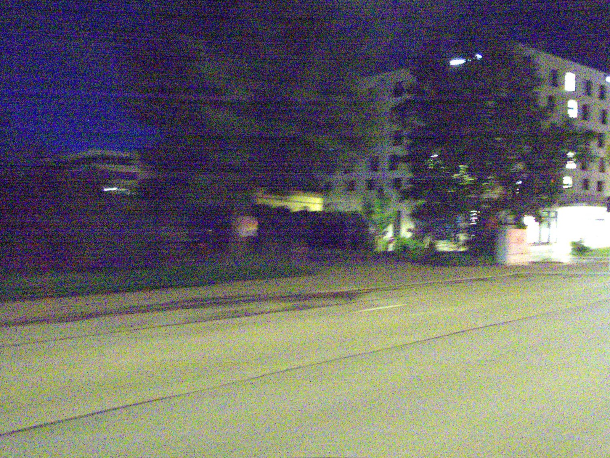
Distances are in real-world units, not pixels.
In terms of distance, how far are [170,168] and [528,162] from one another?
1514 cm

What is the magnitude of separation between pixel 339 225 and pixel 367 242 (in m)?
2.69

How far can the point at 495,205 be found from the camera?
1862 centimetres

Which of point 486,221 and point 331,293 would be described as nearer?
point 331,293

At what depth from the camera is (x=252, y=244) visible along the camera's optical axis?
22174mm

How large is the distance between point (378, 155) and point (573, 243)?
76.7 ft

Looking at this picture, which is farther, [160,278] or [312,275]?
[312,275]

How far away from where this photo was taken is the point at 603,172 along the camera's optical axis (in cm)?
4496

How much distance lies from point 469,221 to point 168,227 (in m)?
12.4

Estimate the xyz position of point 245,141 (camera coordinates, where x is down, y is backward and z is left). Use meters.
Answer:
(-2.10, -9.52, 1.48)

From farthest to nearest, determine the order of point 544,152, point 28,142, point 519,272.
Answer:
point 28,142
point 544,152
point 519,272

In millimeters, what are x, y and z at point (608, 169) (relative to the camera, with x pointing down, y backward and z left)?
(-7296, -45417, -38521)

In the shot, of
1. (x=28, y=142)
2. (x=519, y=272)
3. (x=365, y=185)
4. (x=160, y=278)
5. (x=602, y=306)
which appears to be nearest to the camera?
(x=602, y=306)

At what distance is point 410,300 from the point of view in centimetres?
762

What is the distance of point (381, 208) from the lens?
4248 cm

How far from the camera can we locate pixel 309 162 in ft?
39.4

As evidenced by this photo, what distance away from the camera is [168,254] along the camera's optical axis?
9.93m

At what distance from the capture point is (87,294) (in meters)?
7.85

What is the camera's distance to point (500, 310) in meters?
6.74

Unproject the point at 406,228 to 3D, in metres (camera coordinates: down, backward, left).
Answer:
(-0.13, -44.67, -12.35)

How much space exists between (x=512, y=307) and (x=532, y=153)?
1124 centimetres

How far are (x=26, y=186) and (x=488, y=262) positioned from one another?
17.7 m

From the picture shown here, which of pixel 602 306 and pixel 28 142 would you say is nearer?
pixel 602 306
